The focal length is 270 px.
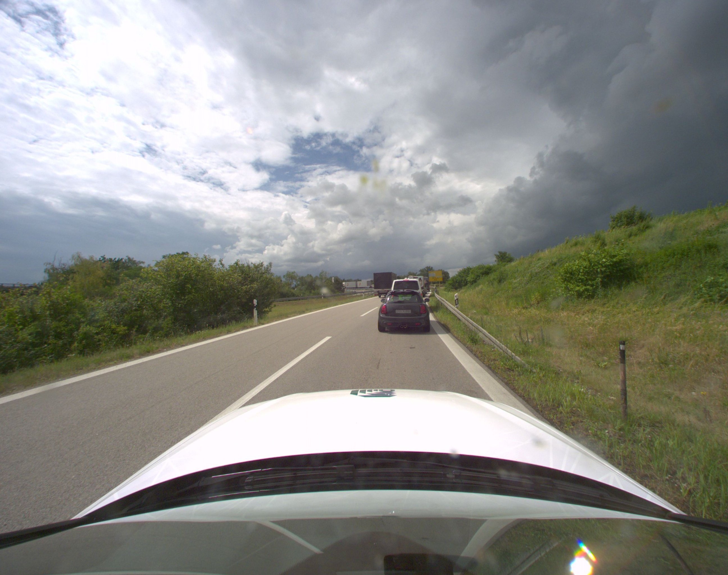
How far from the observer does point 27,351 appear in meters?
8.71

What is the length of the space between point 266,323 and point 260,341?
4594mm

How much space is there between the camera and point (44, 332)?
32.6ft

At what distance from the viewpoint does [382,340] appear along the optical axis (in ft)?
25.2

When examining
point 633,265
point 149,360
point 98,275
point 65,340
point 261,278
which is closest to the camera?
point 149,360

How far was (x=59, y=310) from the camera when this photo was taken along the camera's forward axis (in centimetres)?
1069

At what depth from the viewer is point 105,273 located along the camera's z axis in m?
52.3

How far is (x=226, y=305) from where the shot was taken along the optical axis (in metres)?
17.5

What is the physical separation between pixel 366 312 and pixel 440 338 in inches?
338

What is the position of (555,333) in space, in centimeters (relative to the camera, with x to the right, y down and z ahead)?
(531, 136, 776)

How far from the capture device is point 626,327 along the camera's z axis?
21.0 ft

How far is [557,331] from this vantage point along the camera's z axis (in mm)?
7892

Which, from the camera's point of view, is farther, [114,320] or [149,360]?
[114,320]

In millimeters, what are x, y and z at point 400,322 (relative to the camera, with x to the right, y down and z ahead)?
(1003, 1174, 8766)

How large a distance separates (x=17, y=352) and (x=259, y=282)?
13724mm

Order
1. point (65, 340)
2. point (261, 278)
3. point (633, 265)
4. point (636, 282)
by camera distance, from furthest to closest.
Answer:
1. point (261, 278)
2. point (633, 265)
3. point (636, 282)
4. point (65, 340)

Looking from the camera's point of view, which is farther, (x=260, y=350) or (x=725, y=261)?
(x=725, y=261)

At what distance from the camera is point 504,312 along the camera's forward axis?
12428 millimetres

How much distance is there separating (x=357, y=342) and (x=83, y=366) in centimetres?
587

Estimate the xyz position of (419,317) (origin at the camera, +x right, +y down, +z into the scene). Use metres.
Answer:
(1.60, 0.98, 8.68)

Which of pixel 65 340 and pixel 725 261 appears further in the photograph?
pixel 65 340

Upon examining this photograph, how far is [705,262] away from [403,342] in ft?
38.6

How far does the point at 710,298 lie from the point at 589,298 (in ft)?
14.3
